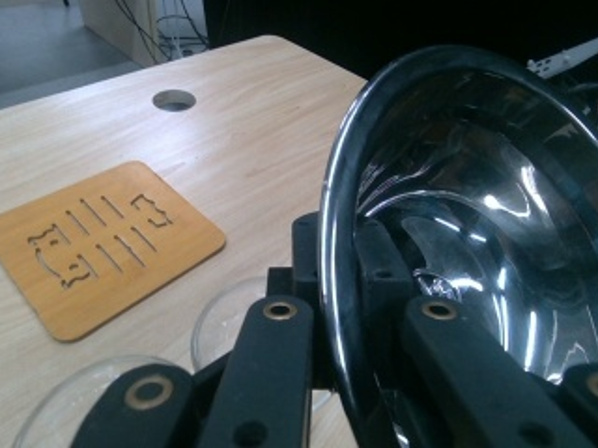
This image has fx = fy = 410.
to get centred horizontally in the frame, the bowl located at column 503, row 243 needs to go left.
the trivet is the destination; in depth from the camera, the bowl located at column 503, row 243 goes farther
If the trivet were picked up and set down at the bowl located at column 503, row 243, it would have traveled across the image to the right.
